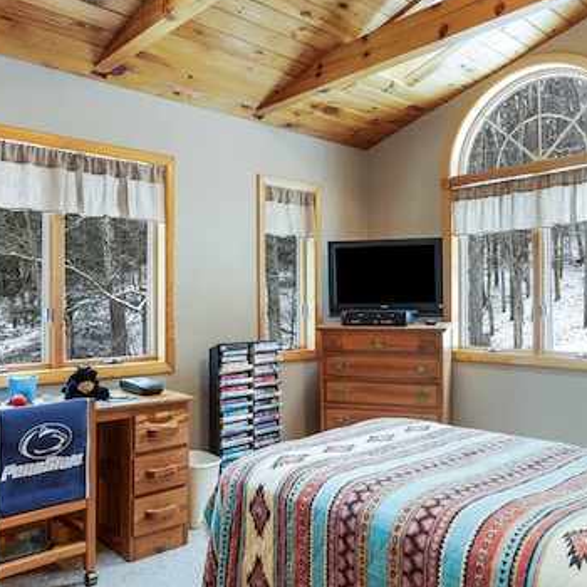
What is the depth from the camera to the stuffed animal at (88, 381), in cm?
297.5
